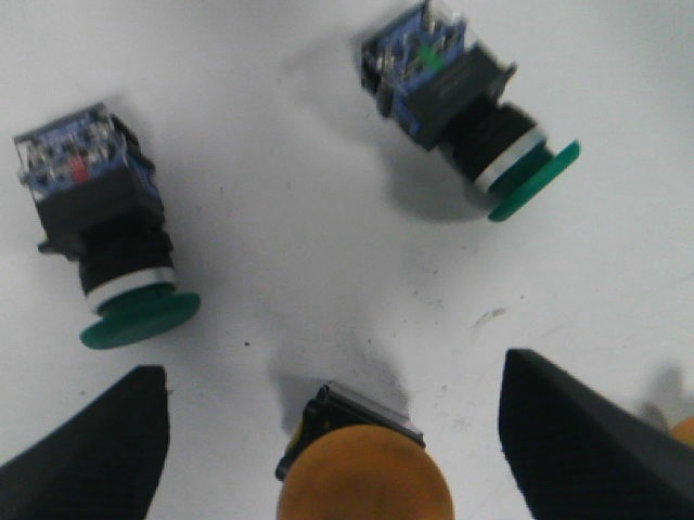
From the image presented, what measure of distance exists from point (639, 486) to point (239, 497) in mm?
153

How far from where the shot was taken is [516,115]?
0.18 metres

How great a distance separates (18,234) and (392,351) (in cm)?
14.5

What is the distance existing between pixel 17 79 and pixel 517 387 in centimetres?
21.4

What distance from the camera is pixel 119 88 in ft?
0.69

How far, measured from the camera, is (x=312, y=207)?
204mm

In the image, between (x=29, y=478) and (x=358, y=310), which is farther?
(x=358, y=310)

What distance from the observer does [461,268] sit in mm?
202

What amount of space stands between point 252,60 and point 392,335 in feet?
0.40

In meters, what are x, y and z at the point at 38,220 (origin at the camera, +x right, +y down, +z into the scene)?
(-0.115, -0.006, 0.199)

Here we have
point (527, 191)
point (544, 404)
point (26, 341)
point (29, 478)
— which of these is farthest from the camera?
point (26, 341)

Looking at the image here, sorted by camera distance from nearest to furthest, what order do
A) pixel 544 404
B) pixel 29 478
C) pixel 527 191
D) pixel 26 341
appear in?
pixel 29 478
pixel 544 404
pixel 527 191
pixel 26 341

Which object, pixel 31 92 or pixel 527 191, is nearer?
pixel 527 191

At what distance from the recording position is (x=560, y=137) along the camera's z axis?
0.686 feet

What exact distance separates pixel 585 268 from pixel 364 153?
0.09m

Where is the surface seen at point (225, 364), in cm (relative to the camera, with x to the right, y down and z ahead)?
(-4.5, 4.7, 19.6)

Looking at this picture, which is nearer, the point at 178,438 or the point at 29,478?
the point at 29,478

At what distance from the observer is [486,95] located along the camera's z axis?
7.20 inches

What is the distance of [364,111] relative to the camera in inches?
8.23

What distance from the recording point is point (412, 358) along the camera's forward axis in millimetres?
197

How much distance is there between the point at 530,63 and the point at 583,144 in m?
0.04

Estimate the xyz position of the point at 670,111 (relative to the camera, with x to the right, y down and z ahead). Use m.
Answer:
(0.127, -0.049, 0.211)

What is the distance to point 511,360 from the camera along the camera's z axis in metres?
0.11
